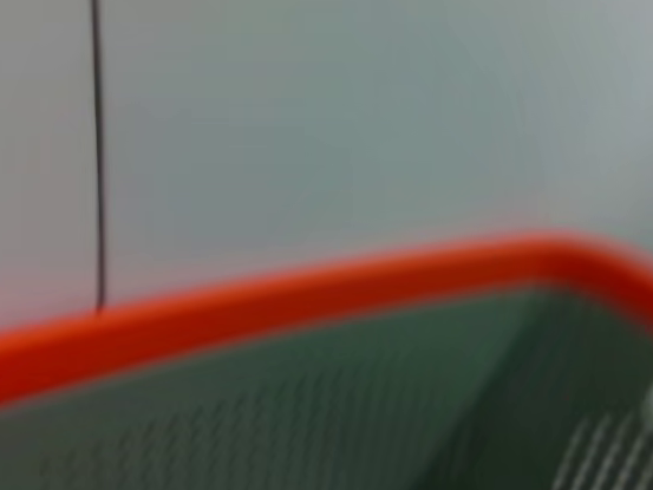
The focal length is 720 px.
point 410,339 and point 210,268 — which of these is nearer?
point 210,268

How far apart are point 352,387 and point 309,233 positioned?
0.087 meters

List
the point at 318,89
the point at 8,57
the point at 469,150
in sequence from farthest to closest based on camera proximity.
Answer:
the point at 469,150, the point at 318,89, the point at 8,57

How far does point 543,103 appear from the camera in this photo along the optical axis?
345 mm

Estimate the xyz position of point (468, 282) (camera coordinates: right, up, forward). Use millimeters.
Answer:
(70, -19, 357)

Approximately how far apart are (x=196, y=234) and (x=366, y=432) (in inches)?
5.98

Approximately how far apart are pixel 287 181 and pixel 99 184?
0.074 metres

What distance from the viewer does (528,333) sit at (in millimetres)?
390

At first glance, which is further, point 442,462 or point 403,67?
point 442,462

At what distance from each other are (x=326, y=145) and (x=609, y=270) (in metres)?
0.180

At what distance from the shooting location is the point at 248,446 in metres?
0.331

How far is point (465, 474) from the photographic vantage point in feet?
1.389

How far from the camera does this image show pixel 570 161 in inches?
14.78

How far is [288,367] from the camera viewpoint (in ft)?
1.055

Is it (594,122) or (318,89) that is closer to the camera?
(318,89)

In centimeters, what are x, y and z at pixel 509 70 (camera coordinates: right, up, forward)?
(8.2, 7.9, 32.3)

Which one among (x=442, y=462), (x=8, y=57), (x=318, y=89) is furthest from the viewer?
(x=442, y=462)

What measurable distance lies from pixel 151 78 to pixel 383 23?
93 millimetres

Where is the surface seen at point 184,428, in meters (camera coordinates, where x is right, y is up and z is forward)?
(-0.060, -0.077, 0.306)

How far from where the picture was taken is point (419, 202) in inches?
13.08

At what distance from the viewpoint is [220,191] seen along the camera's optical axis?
27.6cm

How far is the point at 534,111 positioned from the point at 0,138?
234mm

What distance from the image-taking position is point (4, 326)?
259 millimetres
